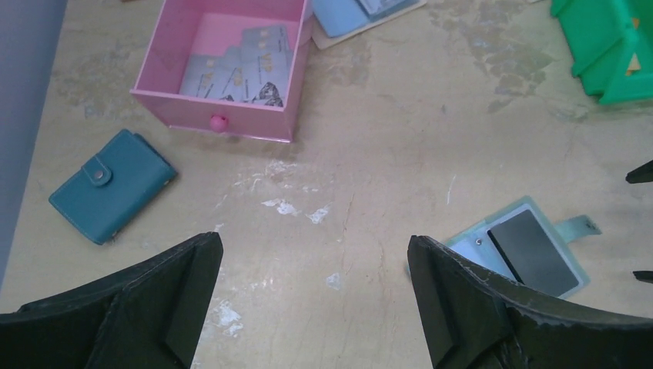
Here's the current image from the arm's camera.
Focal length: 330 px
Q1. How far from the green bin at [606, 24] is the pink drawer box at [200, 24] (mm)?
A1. about 468 mm

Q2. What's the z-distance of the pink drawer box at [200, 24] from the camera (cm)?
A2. about 41.8 cm

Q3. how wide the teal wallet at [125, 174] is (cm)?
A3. about 7.4 cm

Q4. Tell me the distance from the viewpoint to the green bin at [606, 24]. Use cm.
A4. about 35.5 cm

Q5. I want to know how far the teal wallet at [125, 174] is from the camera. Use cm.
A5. about 34.3 cm

